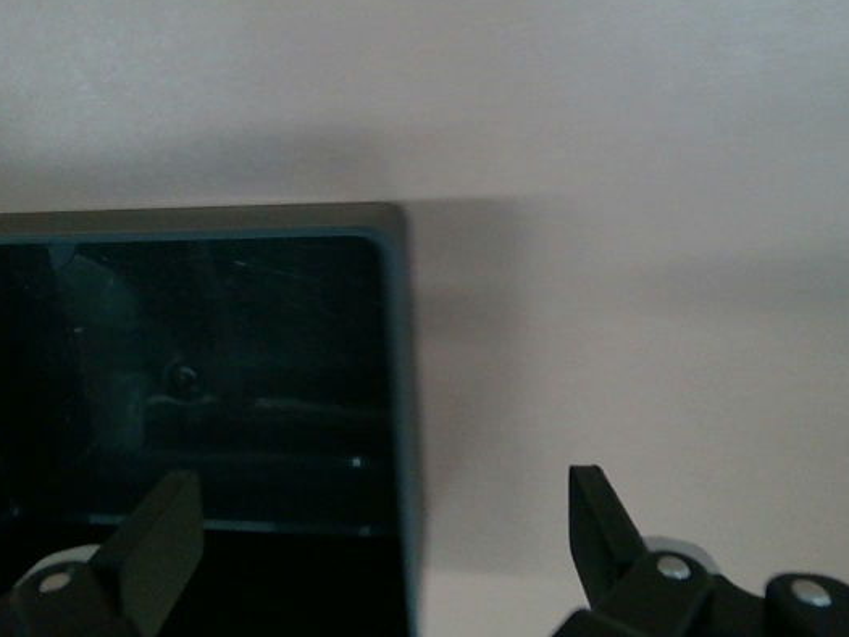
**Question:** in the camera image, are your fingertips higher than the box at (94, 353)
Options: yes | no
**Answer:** no

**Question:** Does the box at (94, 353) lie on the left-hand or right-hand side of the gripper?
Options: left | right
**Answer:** left

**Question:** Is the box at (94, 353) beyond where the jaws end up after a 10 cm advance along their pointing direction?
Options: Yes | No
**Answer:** Yes

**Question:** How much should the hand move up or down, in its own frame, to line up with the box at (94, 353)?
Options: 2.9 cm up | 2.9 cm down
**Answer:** 2.9 cm down

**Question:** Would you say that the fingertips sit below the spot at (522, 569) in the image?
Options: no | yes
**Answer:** no

